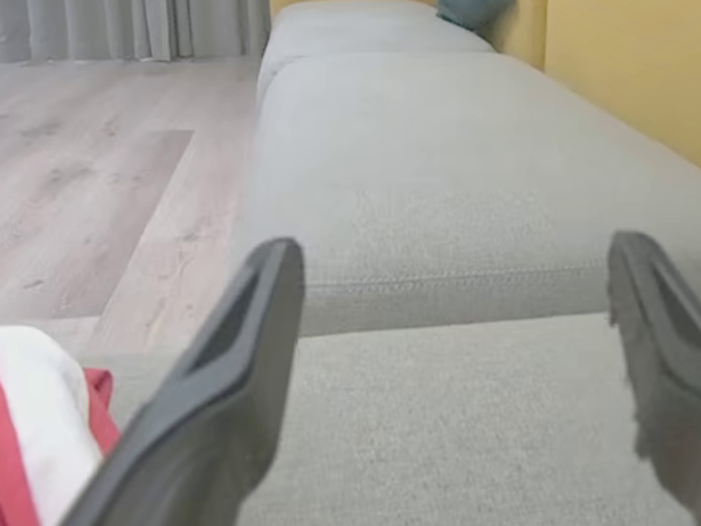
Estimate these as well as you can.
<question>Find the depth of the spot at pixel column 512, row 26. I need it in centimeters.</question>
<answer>181.0 centimeters.</answer>
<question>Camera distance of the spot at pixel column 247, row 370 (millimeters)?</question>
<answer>82 millimeters.</answer>
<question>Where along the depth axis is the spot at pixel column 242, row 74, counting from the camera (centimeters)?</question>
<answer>325.8 centimeters.</answer>
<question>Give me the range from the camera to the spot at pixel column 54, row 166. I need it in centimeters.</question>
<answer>215.0 centimeters.</answer>
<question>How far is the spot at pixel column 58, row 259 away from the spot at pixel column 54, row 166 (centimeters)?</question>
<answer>67.0 centimeters.</answer>
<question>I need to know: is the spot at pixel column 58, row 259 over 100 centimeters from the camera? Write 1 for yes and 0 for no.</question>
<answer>1</answer>
